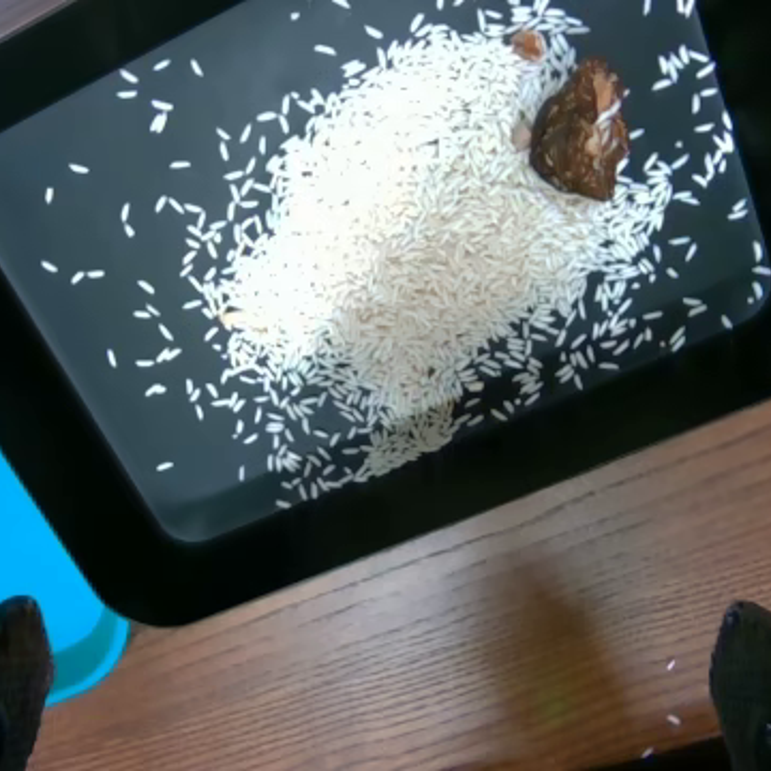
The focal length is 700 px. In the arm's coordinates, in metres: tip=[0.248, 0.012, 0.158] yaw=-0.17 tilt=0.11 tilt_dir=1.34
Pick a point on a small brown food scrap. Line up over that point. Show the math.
Small brown food scrap: pixel (581, 140)
Spot straight below the gripper: (377, 337)
Error right in the image ~ 0.060 m
Error up in the image ~ 0.066 m
Image right, in the arm's axes = (cos(yaw), sin(yaw)) = (cos(-0.17), sin(-0.17)) = (0.986, -0.169)
Image up, in the arm's axes = (-sin(yaw), cos(yaw)) = (0.169, 0.986)
Move = error right * image right + error up * image up = 0.060 * (0.986, -0.169) + 0.066 * (0.169, 0.986) = (0.070, 0.055) m
Goal = tip + move = (0.248, 0.012) + (0.070, 0.055) = (0.318, 0.067) m
Distance to move = sqrt(0.070**2 + 0.055**2) = 0.089 m
Lined up to begin with (within 0.02 m)? 0.089 >= 0.02, so no
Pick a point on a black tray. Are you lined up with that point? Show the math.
Black tray: pixel (161, 577)
Spot straight below the gripper: (377, 337)
Error right in the image ~ -0.081 m
Error up in the image ~ -0.091 m
Image right, in the arm's axes = (cos(yaw), sin(yaw)) = (cos(-0.17), sin(-0.17)) = (0.986, -0.169)
Image up, in the arm's axes = (-sin(yaw), cos(yaw)) = (0.169, 0.986)
Move = error right * image right + error up * image up = -0.081 * (0.986, -0.169) + (-0.091) * (0.169, 0.986) = (-0.095, -0.076) m
Goal = tip + move = (0.248, 0.012) + (-0.095, -0.076) = (0.153, -0.064) m
Distance to move = sqrt((-0.095)**2 + (-0.076)**2) = 0.122 m
Lined up (within 0.02 m)? 0.122 >= 0.02, so no
